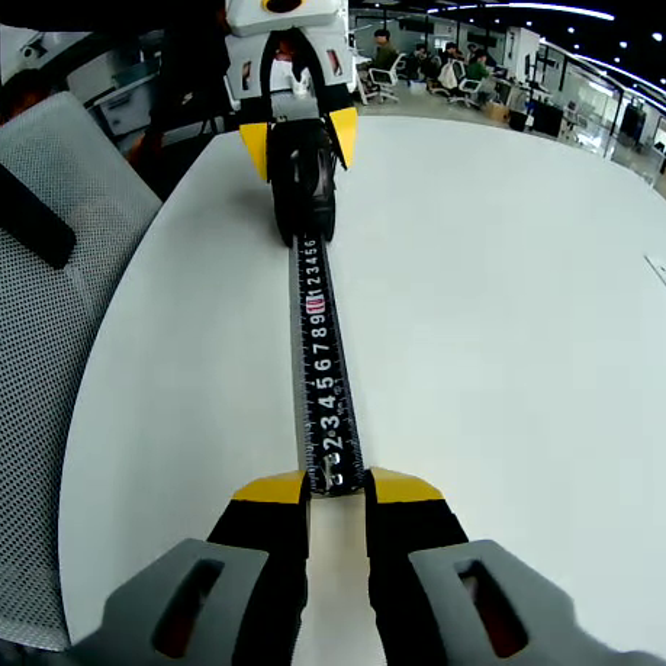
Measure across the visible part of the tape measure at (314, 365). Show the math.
Actual size ≈ 2.2 cm
Edge pixels: (299, 368), (344, 361)
Size in pixels = √((344 − 299)² + (368 − 361)²) = 46 px
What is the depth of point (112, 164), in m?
0.238
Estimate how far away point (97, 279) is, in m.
0.220
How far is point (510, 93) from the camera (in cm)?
285.6
